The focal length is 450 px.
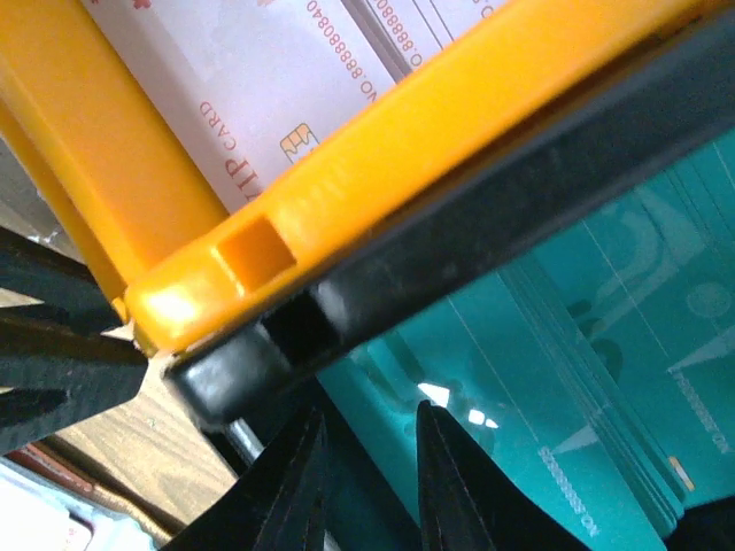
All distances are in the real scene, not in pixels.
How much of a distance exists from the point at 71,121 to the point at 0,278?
0.038 meters

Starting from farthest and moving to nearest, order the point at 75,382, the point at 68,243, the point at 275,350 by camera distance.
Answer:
the point at 68,243 → the point at 75,382 → the point at 275,350

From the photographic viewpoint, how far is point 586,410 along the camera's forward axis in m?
0.112

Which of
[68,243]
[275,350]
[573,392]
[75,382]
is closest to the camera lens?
[275,350]

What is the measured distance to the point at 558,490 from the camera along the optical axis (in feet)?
0.380

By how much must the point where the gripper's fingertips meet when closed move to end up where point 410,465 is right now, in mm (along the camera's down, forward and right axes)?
(19, 27, 11)

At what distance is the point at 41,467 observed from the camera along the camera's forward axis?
0.485 ft

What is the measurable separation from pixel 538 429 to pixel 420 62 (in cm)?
9.4

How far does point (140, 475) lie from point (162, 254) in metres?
0.100

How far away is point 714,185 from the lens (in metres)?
0.099

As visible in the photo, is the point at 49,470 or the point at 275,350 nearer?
the point at 275,350

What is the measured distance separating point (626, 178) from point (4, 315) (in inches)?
3.99

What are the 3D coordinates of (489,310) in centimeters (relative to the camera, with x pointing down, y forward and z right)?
(0.8, 11.1, 3.0)

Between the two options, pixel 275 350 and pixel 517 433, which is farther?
pixel 517 433

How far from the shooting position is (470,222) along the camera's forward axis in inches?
1.73

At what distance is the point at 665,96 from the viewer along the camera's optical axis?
40 mm

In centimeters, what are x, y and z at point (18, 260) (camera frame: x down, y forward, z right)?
(-0.4, 9.5, -7.5)

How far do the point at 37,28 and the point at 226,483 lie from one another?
13.4cm

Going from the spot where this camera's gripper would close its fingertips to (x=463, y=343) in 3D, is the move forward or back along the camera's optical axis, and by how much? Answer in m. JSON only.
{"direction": "forward", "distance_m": 0.018}

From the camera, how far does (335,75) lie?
0.341 feet

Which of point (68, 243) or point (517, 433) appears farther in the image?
point (68, 243)

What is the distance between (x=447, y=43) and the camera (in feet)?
0.324

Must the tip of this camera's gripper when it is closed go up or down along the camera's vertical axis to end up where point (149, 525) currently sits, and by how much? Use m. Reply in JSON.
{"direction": "down", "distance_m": 0.051}

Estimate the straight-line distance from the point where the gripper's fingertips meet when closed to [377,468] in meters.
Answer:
0.036

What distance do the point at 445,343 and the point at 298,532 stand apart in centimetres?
5.6

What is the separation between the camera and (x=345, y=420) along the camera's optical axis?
12.4cm

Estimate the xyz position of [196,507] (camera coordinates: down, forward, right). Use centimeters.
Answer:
(7.8, 15.0, -5.8)
